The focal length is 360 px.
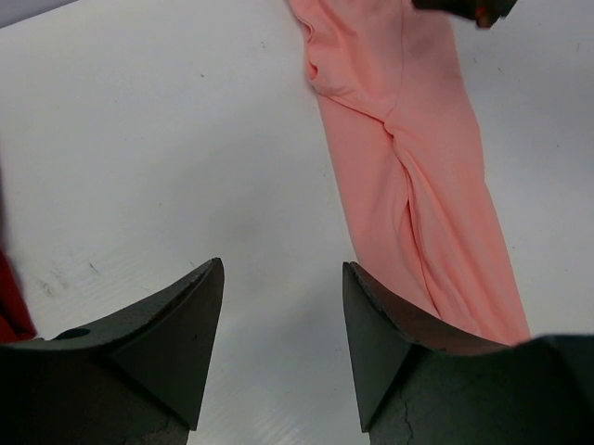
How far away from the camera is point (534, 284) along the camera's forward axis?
0.395 metres

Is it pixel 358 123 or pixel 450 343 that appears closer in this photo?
pixel 450 343

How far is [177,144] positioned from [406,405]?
0.348 meters

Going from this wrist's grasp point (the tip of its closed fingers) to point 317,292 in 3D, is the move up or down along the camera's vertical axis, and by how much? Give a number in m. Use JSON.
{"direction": "down", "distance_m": 0.047}

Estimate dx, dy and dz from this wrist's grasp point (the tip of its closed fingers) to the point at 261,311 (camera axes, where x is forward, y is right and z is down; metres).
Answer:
(0.186, -0.026, 0.062)

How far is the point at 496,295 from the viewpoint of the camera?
372 millimetres

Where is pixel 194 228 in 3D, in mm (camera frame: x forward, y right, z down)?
(345, -96, 3)

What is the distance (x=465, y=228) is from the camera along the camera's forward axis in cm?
38.6

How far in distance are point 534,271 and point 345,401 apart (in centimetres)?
25.6

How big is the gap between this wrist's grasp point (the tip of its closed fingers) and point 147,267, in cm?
22.1

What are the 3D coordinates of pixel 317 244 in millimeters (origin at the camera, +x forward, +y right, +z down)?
(363, 22, 19)

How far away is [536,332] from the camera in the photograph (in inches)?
14.95

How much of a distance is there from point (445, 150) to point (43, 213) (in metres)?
0.417

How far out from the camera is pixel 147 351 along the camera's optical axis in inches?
3.00

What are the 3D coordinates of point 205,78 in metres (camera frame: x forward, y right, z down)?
(0.391, -0.097, -0.159)

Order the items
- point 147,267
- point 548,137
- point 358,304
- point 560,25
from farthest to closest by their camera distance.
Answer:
point 560,25 → point 548,137 → point 147,267 → point 358,304

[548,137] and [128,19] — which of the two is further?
[548,137]

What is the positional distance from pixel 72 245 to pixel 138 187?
0.077 metres

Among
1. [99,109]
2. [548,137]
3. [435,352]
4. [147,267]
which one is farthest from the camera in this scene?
[548,137]

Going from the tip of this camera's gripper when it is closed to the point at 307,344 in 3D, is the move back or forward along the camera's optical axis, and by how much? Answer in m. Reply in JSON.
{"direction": "forward", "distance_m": 0.185}

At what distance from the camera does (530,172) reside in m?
0.436

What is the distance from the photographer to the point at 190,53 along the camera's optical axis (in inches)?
15.60

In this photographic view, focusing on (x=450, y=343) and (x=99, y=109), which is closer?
(x=450, y=343)

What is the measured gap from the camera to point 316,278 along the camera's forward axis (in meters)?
0.353

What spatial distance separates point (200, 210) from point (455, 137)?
30.4 centimetres

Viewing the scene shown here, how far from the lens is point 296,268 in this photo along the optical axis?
0.352 meters

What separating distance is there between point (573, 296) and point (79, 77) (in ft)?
1.895
